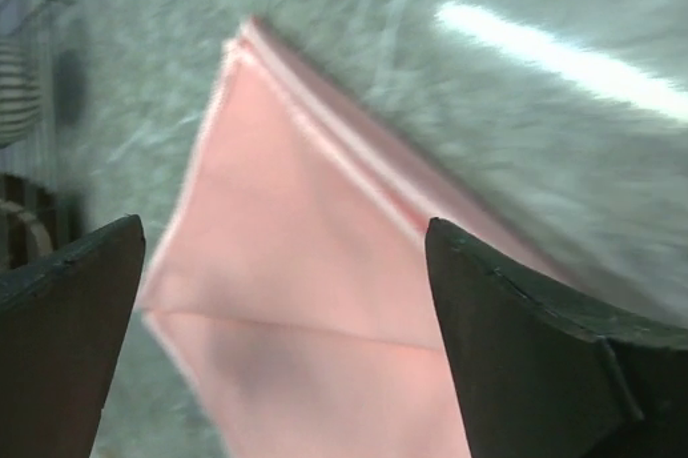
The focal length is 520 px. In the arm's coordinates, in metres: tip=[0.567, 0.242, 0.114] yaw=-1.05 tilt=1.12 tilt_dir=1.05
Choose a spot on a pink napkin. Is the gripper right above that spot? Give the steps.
Pink napkin: at (285, 296)
Where the gripper would land: (453, 213)
Offset right in the picture: about -0.106 m
Offset up in the picture: about -0.052 m
Picture right, in the arm's axes = (cos(yaw), sin(yaw)) = (cos(-1.05), sin(-1.05)) = (0.498, -0.867)
Picture up, in the arm's axes = (-sin(yaw), cos(yaw)) = (0.867, 0.498)
Move = offset right * picture right + offset up * picture up = -0.106 * (0.498, -0.867) + (-0.052) * (0.867, 0.498) = (-0.098, 0.066) m
Goal = tip + move = (0.567, 0.242) + (-0.098, 0.066) = (0.469, 0.308) m
Distance to move = sqrt((-0.098)^2 + 0.066^2) = 0.118 m
Lined up (within 0.02 m)? 0.118 >= 0.02, so no
